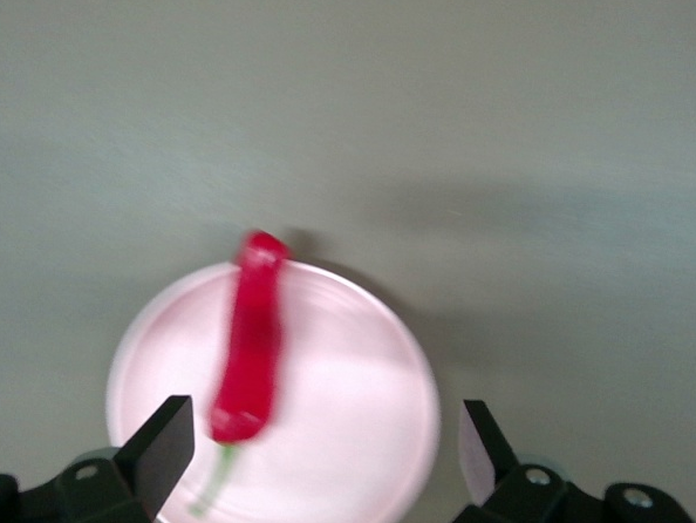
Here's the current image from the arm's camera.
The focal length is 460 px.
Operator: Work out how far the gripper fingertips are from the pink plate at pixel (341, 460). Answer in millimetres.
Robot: 153 millimetres.
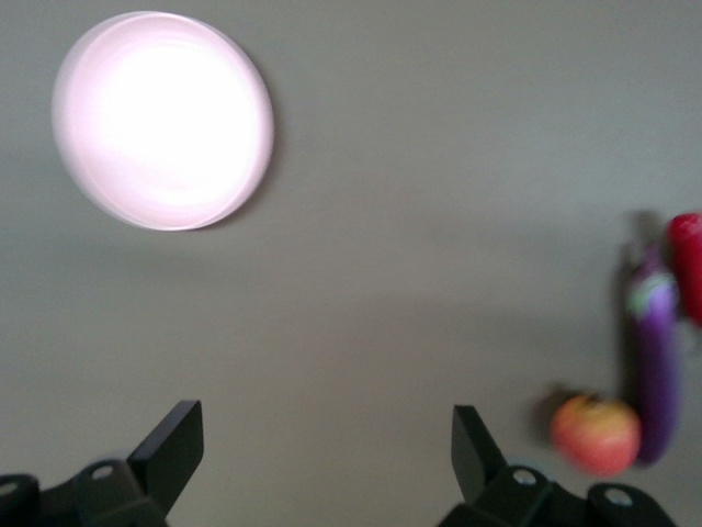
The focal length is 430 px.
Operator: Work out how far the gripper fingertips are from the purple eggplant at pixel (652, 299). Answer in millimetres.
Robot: 382 millimetres.
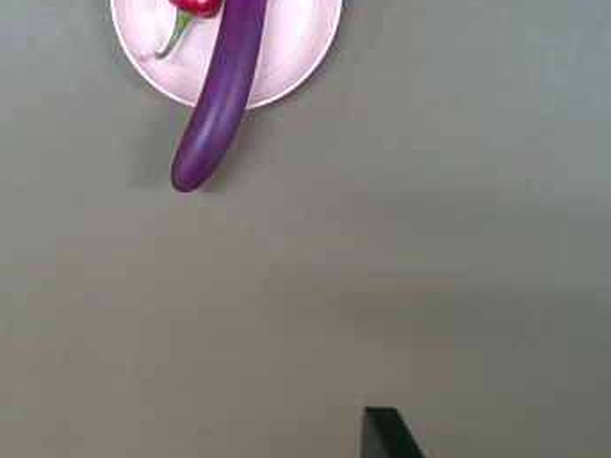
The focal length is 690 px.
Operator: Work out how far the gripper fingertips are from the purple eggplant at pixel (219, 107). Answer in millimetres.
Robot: 421 millimetres.
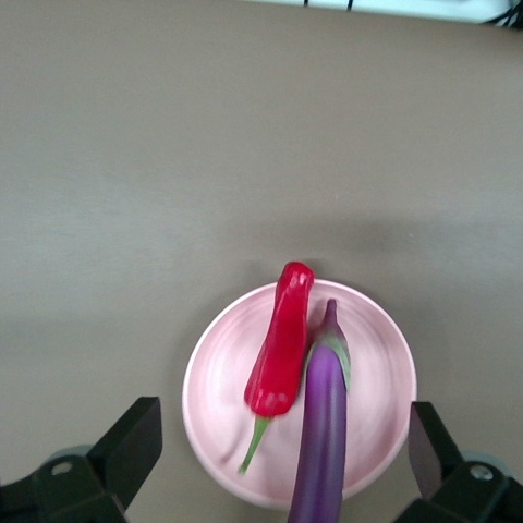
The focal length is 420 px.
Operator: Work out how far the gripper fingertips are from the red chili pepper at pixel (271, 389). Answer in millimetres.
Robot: 183 millimetres.
